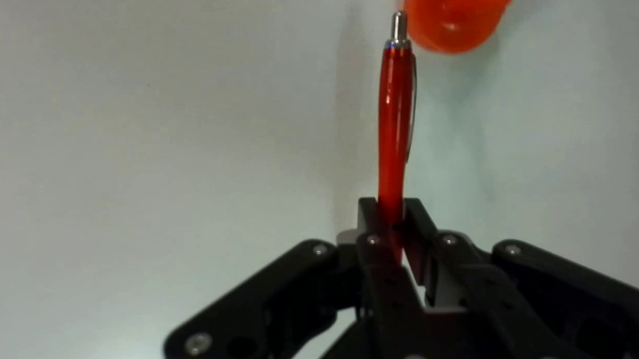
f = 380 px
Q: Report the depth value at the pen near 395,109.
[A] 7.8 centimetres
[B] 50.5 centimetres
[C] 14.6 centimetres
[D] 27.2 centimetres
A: C
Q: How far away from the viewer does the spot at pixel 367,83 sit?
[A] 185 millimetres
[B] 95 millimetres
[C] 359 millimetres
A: A
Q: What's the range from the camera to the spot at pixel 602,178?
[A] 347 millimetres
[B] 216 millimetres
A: B
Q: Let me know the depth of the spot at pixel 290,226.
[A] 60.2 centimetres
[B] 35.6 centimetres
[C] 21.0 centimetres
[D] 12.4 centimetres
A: C
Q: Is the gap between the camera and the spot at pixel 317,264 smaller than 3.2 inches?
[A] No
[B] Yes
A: A
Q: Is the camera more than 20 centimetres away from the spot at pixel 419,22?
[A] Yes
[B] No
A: B
